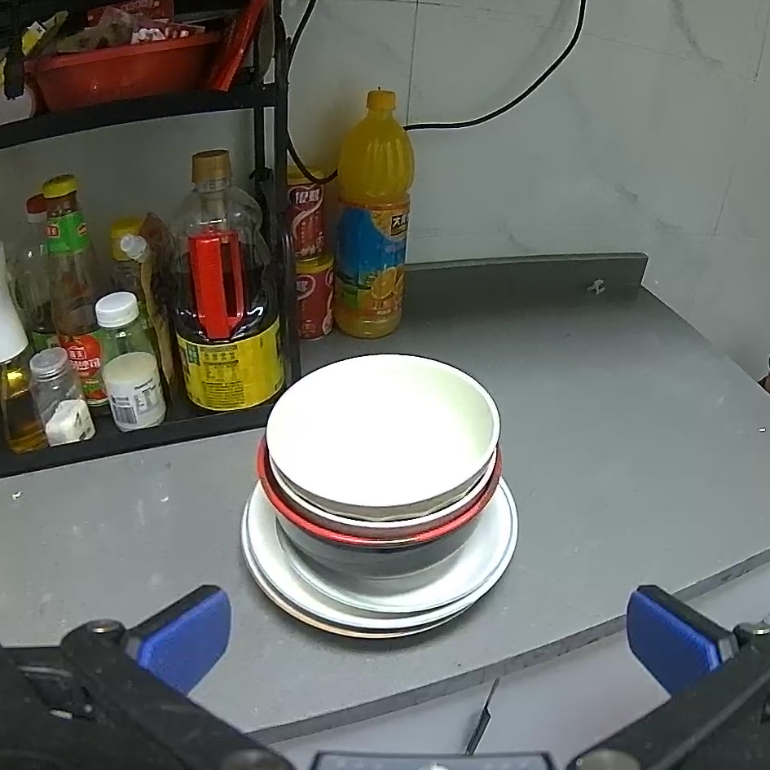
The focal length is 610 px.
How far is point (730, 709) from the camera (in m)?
0.07
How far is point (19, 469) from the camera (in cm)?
48.6
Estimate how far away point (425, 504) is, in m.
0.35
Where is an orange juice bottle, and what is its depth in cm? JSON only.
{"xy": [376, 172], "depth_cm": 57.2}
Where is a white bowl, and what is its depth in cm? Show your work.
Pixel: (376, 437)
Opposite edges: (266, 437), (498, 437)
Size in pixels = 498 - 266 = 232 px
Physical size ≈ 14.8 cm
Depth = focal length · physical size / size in pixels = 610 · 14.8 / 232 = 38.9 cm
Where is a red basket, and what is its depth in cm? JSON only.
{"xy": [72, 80], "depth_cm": 34.7}
